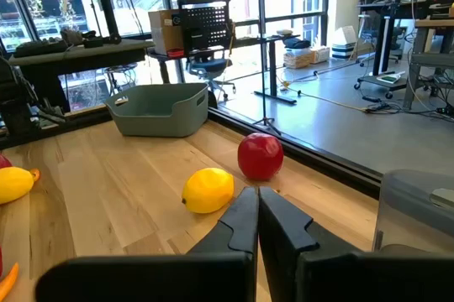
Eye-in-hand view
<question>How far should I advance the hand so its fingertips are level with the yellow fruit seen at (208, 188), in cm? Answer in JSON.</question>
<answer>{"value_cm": 18.6}</answer>
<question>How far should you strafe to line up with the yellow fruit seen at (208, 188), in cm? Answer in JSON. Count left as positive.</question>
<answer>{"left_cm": 4.2}</answer>
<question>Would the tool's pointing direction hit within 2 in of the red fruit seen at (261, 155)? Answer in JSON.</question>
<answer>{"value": false}</answer>
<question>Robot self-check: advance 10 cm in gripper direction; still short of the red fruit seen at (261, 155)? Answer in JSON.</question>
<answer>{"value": true}</answer>
